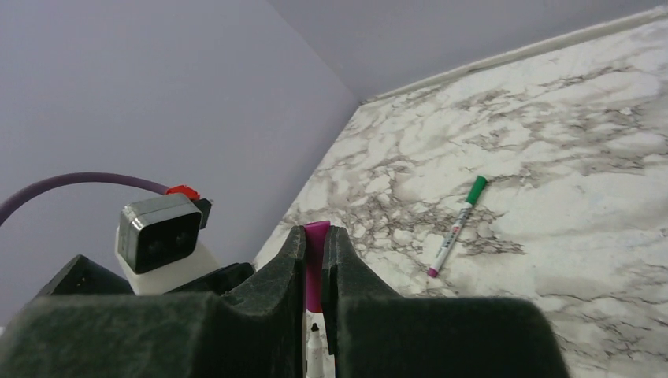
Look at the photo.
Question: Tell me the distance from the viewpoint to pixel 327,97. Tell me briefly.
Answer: Estimated at 88.7 centimetres.

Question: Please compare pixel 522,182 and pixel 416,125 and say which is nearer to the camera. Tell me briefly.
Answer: Pixel 522,182 is closer.

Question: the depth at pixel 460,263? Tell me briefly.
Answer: 37.5 centimetres.

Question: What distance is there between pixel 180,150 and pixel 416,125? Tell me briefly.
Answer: approx 47.6 centimetres

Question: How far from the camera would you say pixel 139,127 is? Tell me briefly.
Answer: About 66.1 centimetres from the camera.

